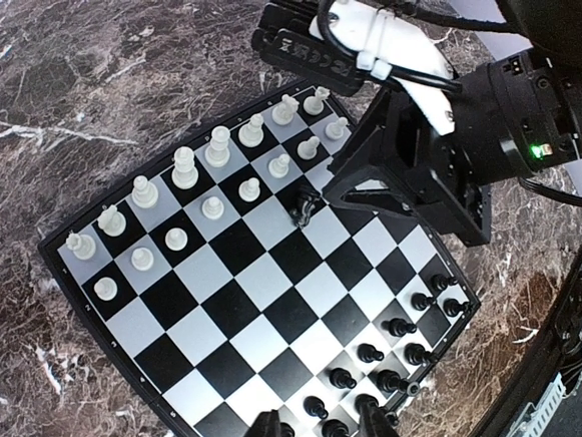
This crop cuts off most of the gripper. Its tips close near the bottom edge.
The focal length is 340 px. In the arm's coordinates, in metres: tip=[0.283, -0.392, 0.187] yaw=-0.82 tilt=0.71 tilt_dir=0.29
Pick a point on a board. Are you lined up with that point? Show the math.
Board: pixel (234, 330)
Spot straight below the gripper: (241, 360)
Error right in the picture ≈ -0.004 m
Error up in the picture ≈ 0.022 m
Picture right, in the arm's axes = (cos(yaw), sin(yaw)) = (cos(-0.82), sin(-0.82)) = (0.682, -0.731)
Picture up, in the arm's axes = (-sin(yaw), cos(yaw)) = (0.731, 0.682)
Move = error right × picture right + error up × picture up = -0.004 × (0.682, -0.731) + 0.022 × (0.731, 0.682) = (0.013, 0.018) m
New position = tip + move = (0.283, -0.392) + (0.013, 0.018) = (0.296, -0.374) m
Length of the move = √(0.013² + 0.018²) = 0.022 m
Lined up (within 0.02 m)? 0.022 ≥ 0.02, so no
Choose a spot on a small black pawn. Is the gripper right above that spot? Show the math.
Small black pawn: pixel (399, 326)
Spot straight below the gripper: (241, 360)
Error right in the picture ≈ 0.128 m
Error up in the picture ≈ 0.021 m
Picture right, in the arm's axes = (cos(yaw), sin(yaw)) = (cos(-0.82), sin(-0.82)) = (0.682, -0.731)
Picture up, in the arm's axes = (-sin(yaw), cos(yaw)) = (0.731, 0.682)
Move = error right × picture right + error up × picture up = 0.128 × (0.682, -0.731) + 0.021 × (0.731, 0.682) = (0.103, -0.079) m
New position = tip + move = (0.283, -0.392) + (0.103, -0.079) = (0.386, -0.471) m
Length of the move = √(0.103² + (-0.079)²) = 0.130 m
Lined up (within 0.02 m)? 0.130 ≥ 0.02, so no
